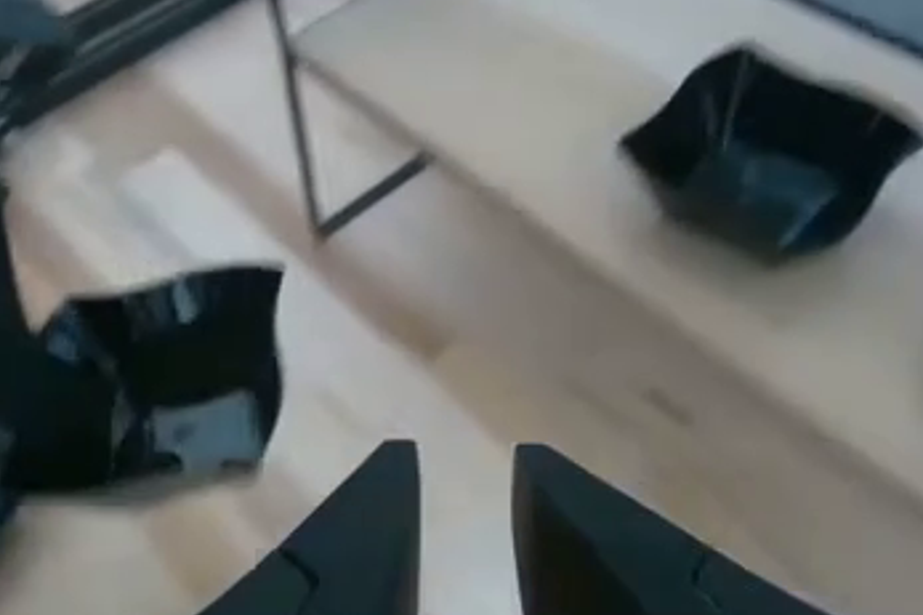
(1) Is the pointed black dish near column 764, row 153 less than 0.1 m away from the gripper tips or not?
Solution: No
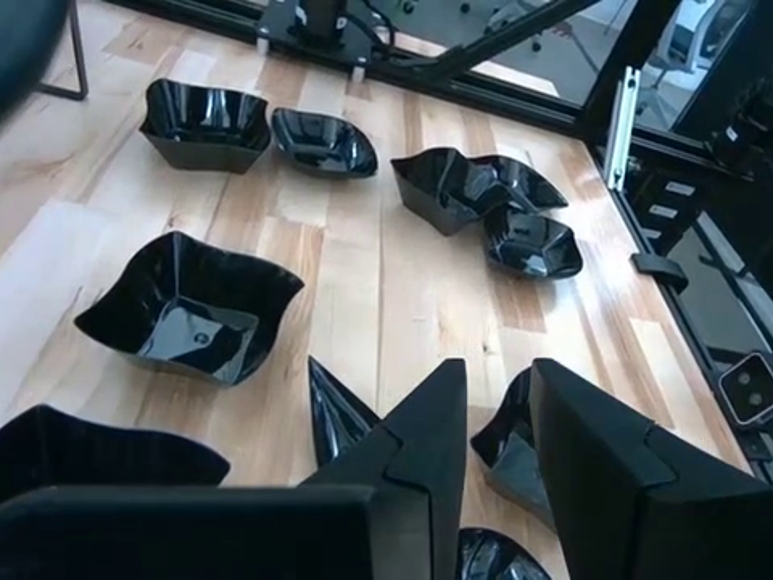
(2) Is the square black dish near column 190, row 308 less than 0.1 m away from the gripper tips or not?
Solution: No
